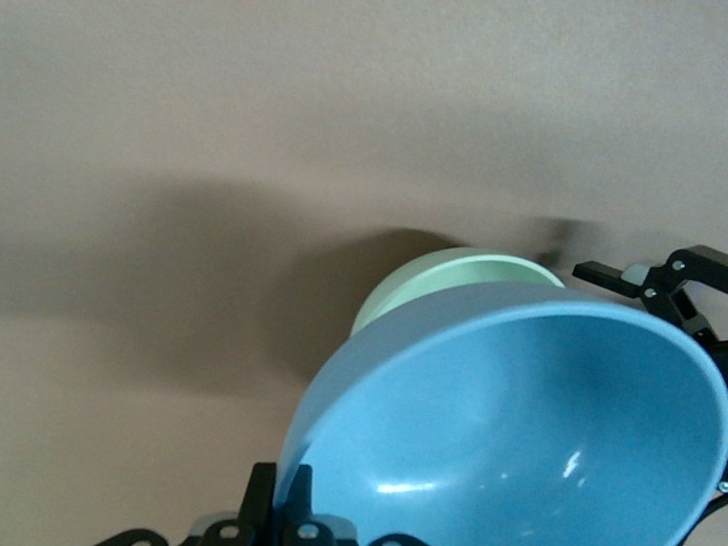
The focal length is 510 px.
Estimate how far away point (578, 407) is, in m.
0.179
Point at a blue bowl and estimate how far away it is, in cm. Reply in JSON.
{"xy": [532, 428], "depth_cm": 18.9}
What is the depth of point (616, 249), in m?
0.319
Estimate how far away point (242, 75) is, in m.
0.246
